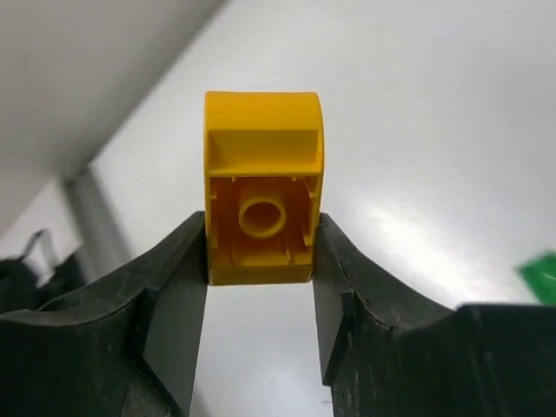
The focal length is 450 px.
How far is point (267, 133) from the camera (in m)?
0.120
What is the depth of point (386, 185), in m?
0.449
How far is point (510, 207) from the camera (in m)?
0.377
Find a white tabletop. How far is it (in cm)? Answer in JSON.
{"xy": [453, 66], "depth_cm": 46.6}
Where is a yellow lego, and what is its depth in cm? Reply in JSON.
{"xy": [263, 186], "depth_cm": 12.9}
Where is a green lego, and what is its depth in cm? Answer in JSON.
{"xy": [555, 278], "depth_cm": 32.3}
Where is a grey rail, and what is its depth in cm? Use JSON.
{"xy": [102, 226], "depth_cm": 68.6}
